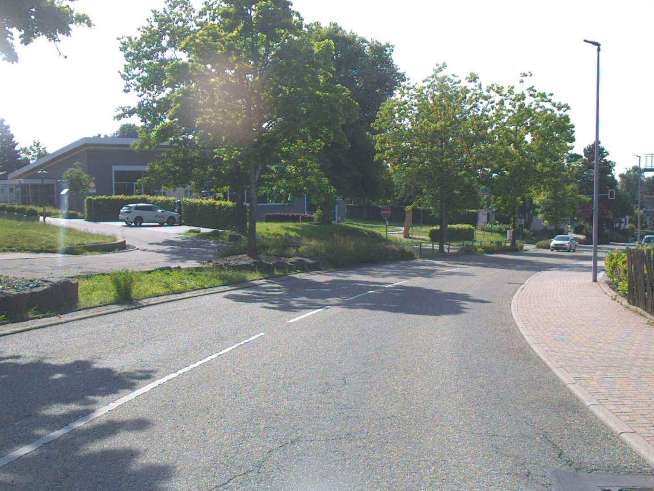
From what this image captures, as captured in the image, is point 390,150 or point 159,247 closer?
point 159,247

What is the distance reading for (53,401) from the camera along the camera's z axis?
672 centimetres

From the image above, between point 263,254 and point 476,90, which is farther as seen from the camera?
point 476,90

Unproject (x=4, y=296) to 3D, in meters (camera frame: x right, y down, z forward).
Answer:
(-5.32, 0.79, 12.05)

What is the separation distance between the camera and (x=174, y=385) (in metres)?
7.46

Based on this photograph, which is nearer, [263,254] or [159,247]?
[263,254]

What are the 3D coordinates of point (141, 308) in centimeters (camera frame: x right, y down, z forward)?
(-382, 124, 1502)

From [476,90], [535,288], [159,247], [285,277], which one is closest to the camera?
[535,288]

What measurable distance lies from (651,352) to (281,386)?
5.24 metres

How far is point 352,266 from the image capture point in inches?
1214

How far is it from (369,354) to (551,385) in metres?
2.65

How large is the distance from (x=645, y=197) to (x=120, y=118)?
39.6 meters

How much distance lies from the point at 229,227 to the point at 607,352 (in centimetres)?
4414

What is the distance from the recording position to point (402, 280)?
24.5 m

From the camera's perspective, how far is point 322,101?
79.6 ft

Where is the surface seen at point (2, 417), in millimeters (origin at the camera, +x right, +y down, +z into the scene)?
(-2676, 1347, 6027)

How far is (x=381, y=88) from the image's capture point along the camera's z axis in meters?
58.6

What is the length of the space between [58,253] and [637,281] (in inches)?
983

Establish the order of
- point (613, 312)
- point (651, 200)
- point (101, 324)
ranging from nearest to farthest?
point (101, 324) < point (613, 312) < point (651, 200)

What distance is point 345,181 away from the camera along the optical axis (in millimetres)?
55526

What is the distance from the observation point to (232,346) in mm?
10255

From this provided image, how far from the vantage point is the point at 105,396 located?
704 cm

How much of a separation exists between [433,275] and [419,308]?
11251 millimetres
